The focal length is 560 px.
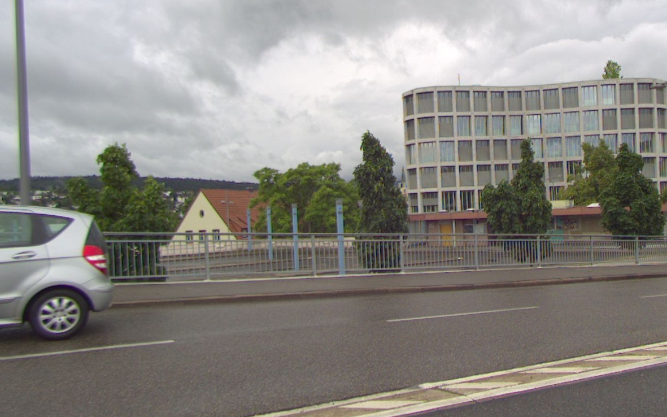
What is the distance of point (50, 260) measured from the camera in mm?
7224

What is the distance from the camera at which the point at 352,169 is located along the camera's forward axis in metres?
15.1

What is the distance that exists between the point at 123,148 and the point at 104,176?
0.73 m

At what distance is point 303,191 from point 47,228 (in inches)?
2005

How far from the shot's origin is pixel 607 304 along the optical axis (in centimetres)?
896

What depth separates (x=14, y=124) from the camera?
9.81 meters

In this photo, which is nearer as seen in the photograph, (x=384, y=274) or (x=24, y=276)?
(x=24, y=276)

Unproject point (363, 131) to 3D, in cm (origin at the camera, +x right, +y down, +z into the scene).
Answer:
(88, -207, 1561)

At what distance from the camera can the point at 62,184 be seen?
12.7 meters

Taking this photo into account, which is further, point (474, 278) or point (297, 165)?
point (297, 165)

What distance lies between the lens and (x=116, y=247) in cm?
753

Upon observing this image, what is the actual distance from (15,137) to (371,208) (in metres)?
8.43

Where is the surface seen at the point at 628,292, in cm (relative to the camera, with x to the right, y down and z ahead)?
(597, 164, 1056)

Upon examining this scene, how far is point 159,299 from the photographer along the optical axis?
302 inches

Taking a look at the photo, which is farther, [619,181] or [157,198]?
[619,181]

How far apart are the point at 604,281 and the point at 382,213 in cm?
600

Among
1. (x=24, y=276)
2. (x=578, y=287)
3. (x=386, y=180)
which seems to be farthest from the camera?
(x=386, y=180)

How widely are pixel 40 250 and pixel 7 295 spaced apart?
576 millimetres

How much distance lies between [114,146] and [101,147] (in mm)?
265

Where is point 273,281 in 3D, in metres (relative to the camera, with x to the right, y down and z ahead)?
(-1.24, 1.48, 12.06)

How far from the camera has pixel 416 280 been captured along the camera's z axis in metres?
12.3

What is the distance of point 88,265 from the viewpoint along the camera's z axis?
737 centimetres

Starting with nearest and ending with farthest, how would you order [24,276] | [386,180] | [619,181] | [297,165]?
[24,276] < [386,180] < [619,181] < [297,165]
